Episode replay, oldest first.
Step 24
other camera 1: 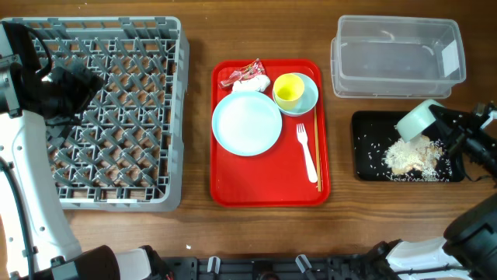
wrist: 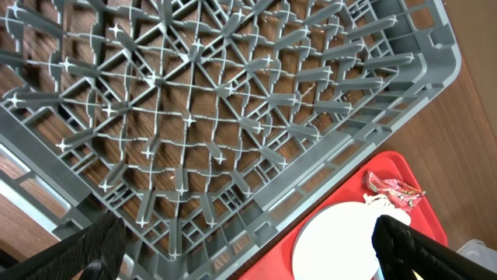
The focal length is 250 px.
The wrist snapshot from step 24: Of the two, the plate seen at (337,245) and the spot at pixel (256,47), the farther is the plate seen at (337,245).
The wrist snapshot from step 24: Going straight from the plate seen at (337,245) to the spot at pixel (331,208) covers 7.5 cm.
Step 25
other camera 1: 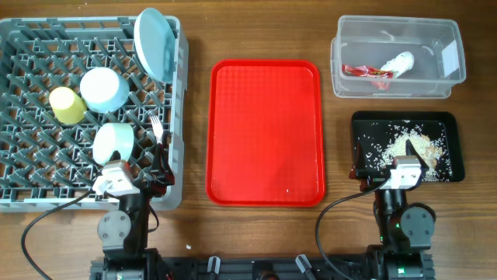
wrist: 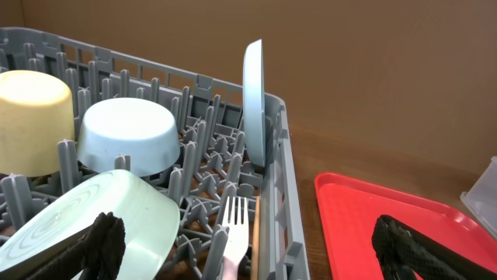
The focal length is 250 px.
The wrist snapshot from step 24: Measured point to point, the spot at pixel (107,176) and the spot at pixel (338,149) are 30.5 cm apart.
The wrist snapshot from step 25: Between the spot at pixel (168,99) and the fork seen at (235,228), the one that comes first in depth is the fork seen at (235,228).
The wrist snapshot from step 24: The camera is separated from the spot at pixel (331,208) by 42.3 cm.
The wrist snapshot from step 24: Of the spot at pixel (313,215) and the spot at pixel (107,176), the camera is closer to the spot at pixel (107,176).
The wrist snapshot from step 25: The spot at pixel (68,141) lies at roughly 22.4 cm from the camera.
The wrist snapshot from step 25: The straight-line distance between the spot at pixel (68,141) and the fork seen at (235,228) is 16.9 cm.
